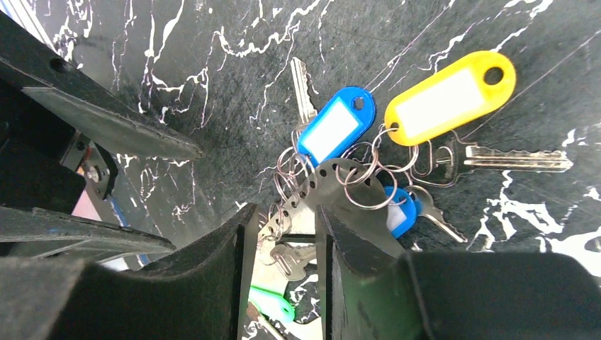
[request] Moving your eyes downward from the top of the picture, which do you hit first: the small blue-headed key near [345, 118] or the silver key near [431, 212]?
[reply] the small blue-headed key
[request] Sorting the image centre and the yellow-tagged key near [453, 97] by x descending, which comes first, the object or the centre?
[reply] the object
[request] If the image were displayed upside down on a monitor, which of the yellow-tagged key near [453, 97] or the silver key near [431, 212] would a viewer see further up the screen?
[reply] the silver key
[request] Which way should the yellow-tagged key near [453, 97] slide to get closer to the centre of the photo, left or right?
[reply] left
